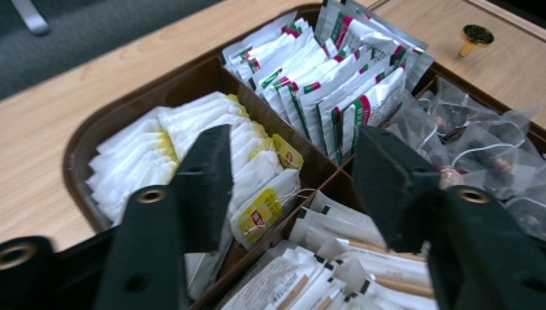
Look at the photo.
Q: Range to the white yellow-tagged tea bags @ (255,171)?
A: Approximately 195 millimeters.
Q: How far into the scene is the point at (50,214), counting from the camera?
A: Approximately 203 millimeters.
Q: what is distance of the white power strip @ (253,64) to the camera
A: No white power strip in view.
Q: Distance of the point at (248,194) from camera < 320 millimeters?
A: Yes.
